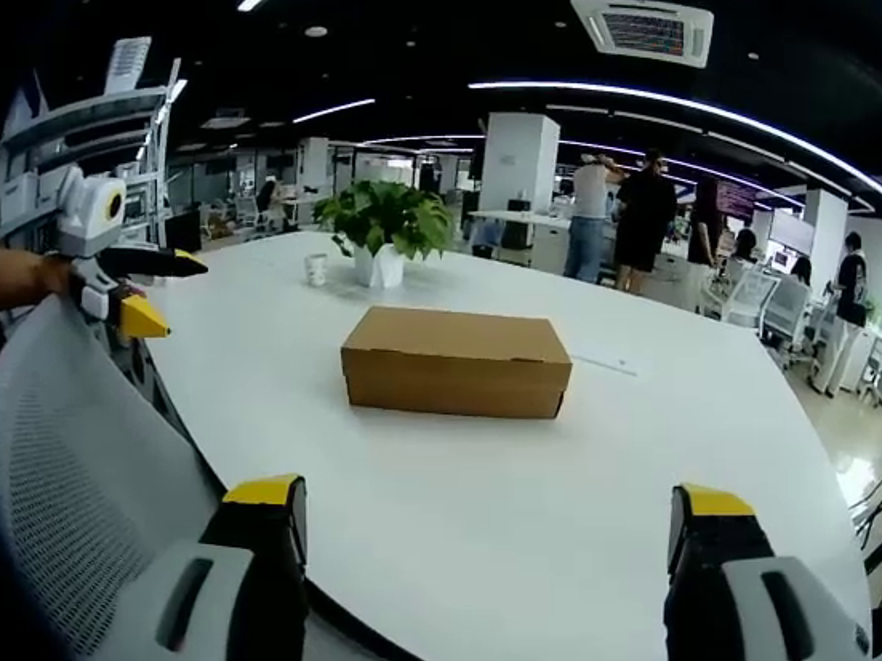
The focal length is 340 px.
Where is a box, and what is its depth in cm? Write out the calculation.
Location: (436, 362)
Endpoints: (341, 354), (571, 372)
Span in pixels = sqrt((571 - 341)^2 + (372 - 354)^2) = 231 px
True span ≈ 29.6 cm
Distance from the camera = focal length * true span / span in pixels = 340 * 29.6 / 231 = 43.6 cm
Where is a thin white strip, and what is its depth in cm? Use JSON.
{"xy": [493, 84], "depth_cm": 360.5}
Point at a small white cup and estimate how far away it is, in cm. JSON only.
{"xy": [319, 260], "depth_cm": 86.3}
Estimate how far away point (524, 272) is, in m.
1.237
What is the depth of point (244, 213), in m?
4.350
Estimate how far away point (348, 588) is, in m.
0.203
